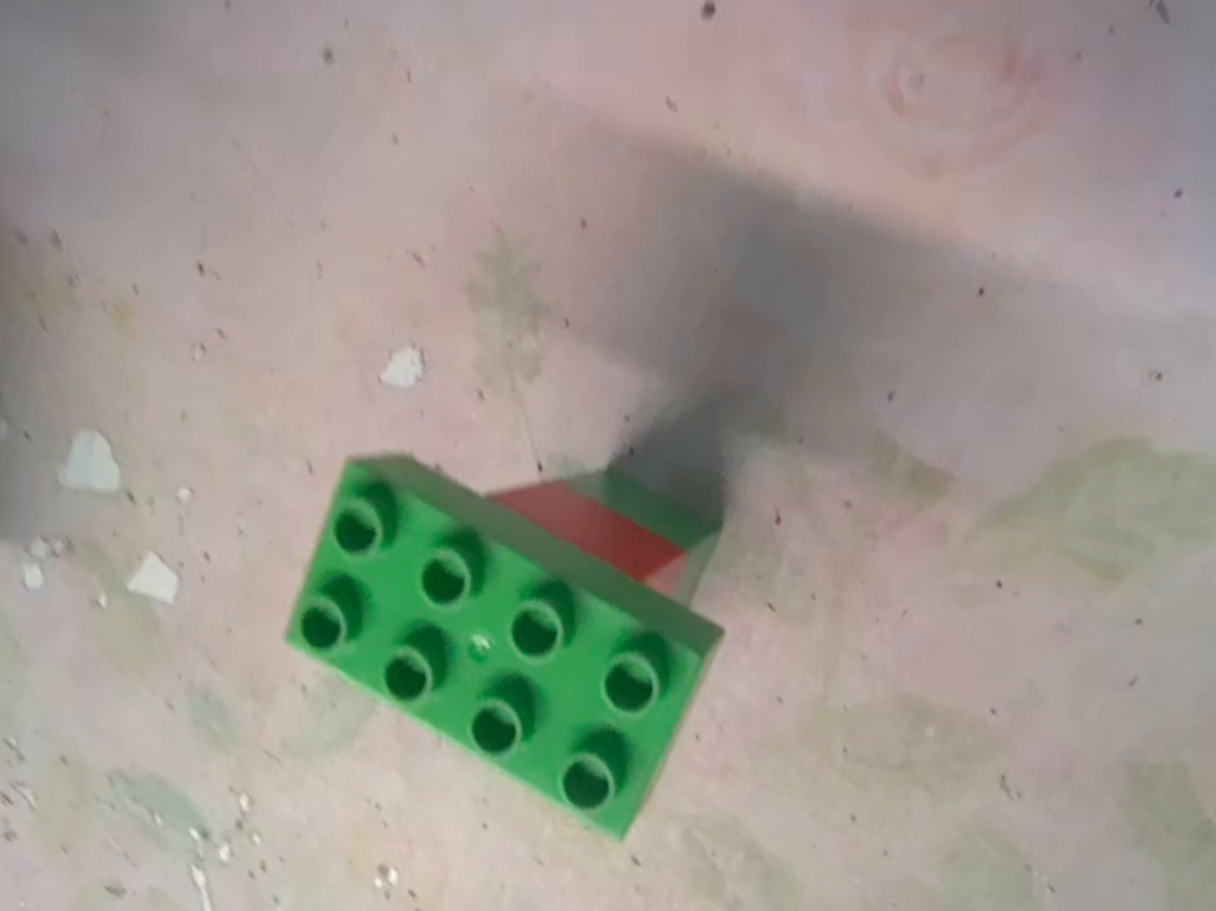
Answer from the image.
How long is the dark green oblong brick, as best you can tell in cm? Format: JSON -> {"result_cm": 6.2}
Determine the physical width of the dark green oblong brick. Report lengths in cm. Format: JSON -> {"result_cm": 3.4}
